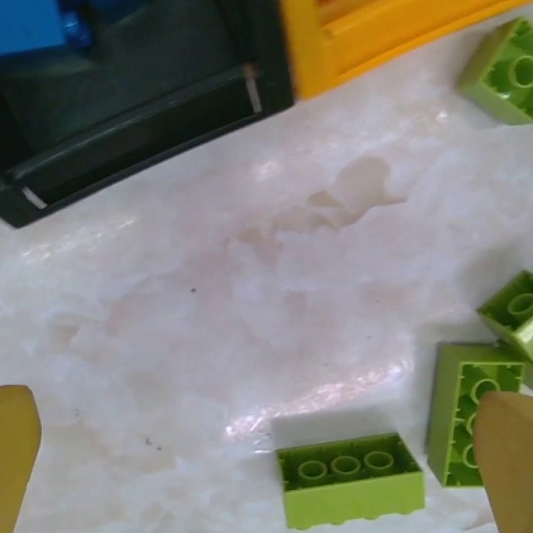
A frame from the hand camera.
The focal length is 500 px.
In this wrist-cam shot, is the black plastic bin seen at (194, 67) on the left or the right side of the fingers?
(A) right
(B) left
(B) left
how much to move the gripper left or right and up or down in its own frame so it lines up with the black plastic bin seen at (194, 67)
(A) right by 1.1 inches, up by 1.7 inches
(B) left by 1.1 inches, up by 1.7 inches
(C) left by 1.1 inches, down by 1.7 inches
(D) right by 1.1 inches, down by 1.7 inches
(B) left by 1.1 inches, up by 1.7 inches
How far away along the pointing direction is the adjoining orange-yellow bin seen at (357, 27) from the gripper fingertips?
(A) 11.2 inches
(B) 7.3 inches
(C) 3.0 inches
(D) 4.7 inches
(D) 4.7 inches
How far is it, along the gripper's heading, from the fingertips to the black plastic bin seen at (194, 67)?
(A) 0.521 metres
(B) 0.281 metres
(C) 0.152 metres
(C) 0.152 metres
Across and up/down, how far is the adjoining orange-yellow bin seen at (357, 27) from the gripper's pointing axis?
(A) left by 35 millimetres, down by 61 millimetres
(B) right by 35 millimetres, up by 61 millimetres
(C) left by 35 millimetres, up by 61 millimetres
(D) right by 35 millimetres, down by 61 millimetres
(B) right by 35 millimetres, up by 61 millimetres
